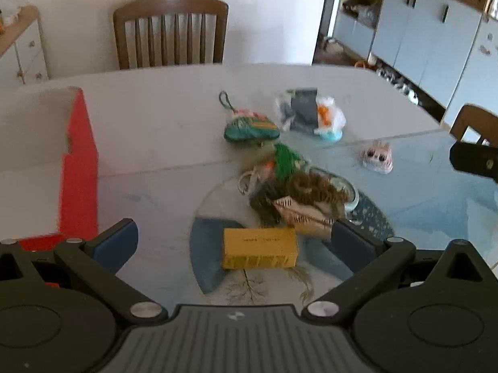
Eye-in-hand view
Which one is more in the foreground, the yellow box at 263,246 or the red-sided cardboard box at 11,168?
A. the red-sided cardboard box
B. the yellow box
B

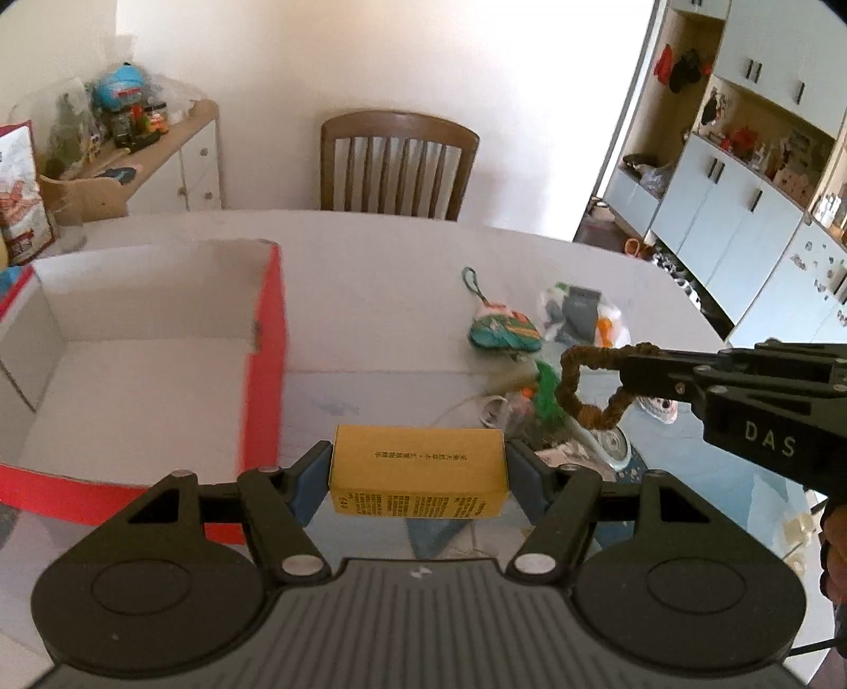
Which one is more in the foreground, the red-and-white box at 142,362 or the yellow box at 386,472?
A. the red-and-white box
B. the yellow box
B

